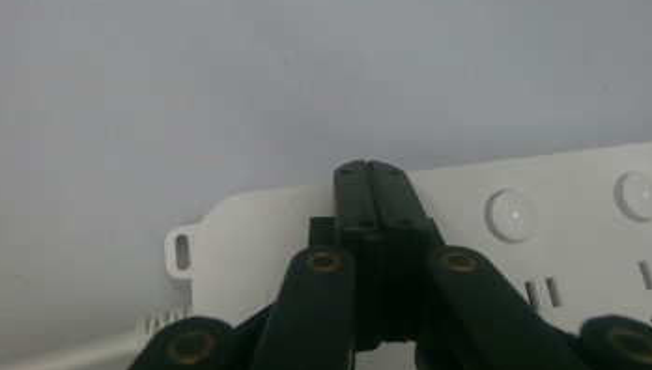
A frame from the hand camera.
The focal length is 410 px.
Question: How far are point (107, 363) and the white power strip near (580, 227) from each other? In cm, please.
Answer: 14.2

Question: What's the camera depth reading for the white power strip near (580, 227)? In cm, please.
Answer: 12.2

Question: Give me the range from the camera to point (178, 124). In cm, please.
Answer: 14.3

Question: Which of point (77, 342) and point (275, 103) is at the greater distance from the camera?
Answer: point (275, 103)

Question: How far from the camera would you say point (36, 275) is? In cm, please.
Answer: 12.5

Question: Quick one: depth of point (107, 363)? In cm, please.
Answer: 11.4

